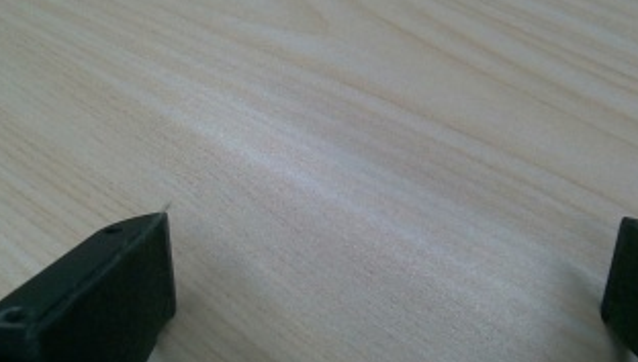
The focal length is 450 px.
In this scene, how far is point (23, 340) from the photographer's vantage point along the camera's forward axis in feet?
0.17

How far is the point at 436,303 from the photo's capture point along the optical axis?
9.5cm

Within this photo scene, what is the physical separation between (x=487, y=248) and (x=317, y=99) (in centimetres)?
5.9

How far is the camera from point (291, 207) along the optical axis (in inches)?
4.25

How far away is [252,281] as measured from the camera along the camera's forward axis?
0.327 feet

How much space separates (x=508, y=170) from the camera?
0.11 m

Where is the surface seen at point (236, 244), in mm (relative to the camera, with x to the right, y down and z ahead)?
(-19, 15, 104)

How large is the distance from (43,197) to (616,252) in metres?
0.13

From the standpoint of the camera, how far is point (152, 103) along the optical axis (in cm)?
12.5

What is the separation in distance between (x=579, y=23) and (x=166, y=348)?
0.477ft

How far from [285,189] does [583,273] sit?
0.07 metres

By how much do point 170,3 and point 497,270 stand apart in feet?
0.41

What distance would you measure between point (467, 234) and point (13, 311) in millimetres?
86

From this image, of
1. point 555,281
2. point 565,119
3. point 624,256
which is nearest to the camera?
point 624,256

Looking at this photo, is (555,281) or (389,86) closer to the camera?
(555,281)

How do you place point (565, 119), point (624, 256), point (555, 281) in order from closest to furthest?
point (624, 256) → point (555, 281) → point (565, 119)

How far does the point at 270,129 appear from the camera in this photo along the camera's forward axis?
11.9 centimetres

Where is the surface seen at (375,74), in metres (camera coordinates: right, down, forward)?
(0.016, -0.030, 0.127)

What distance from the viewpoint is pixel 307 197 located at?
0.11 meters

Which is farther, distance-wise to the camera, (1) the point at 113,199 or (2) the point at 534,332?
(1) the point at 113,199

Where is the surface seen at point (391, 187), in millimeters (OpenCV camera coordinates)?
(18, 2, 109)

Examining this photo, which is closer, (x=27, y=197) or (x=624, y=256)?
(x=624, y=256)

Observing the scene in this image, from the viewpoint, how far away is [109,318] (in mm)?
65
